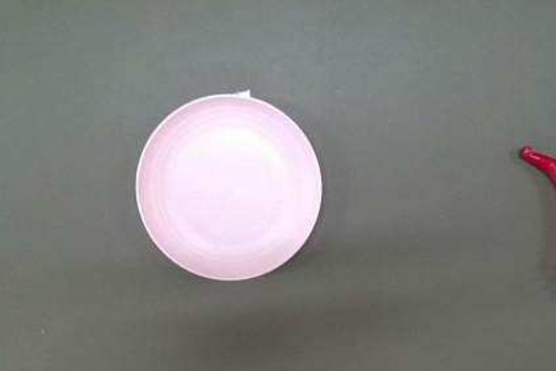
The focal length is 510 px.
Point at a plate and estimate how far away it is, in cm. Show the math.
Position in the image: (228, 171)
Edges: (137, 187), (321, 187)
Apparent span = 321 - 137 = 184 px
Actual span ~ 19.6 cm
Depth = focal length * actual span / apparent span = 510 * 19.6 / 184 = 54.3 cm
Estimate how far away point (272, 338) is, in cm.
58.9
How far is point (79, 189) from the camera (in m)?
0.571
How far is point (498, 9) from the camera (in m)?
0.530
